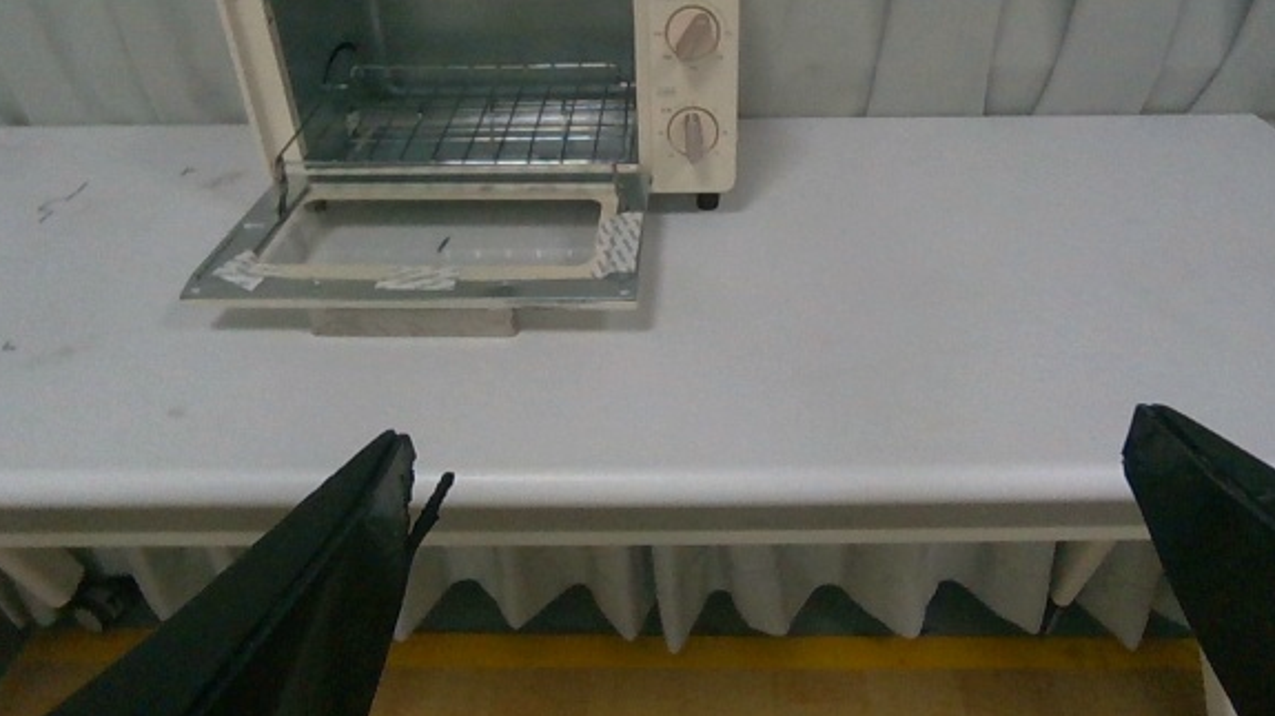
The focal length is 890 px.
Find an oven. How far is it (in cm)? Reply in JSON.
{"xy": [477, 85], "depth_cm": 79.4}
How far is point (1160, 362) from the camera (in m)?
0.526
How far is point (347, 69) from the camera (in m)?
0.738
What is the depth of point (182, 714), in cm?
6.2
